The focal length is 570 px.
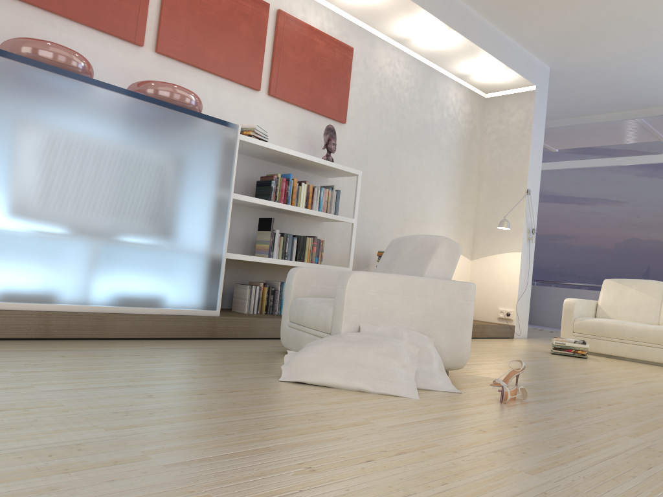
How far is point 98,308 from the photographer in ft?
11.5

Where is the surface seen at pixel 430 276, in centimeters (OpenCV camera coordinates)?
(59, 17, 342)

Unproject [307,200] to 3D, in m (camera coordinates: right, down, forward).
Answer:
(-0.22, -0.42, 5.09)

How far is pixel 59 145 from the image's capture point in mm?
3308

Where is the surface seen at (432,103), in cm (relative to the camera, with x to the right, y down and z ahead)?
(123, -177, 699)

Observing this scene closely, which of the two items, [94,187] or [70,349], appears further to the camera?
[94,187]

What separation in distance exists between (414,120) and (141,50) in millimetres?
3409

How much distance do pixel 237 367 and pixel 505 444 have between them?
1.51 m

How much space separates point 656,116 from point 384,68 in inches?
197

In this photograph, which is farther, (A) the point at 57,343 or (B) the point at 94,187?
(B) the point at 94,187

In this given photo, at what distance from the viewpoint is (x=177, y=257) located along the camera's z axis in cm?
387

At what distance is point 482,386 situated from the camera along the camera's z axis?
10.6ft

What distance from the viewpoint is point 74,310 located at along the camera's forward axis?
3.40 metres

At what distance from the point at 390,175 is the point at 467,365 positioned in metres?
2.94

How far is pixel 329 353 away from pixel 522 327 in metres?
5.15

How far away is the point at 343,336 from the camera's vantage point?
9.76 ft

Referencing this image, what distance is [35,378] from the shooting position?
7.54 ft

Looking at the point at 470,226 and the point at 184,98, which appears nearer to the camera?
the point at 184,98

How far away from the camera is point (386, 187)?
253 inches

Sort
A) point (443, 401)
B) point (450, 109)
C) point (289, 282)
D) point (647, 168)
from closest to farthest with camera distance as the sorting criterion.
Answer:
point (443, 401), point (289, 282), point (450, 109), point (647, 168)

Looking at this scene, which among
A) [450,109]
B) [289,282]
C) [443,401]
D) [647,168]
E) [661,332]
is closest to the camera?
[443,401]

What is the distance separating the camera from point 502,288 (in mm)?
7368

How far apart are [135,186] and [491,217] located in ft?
17.0
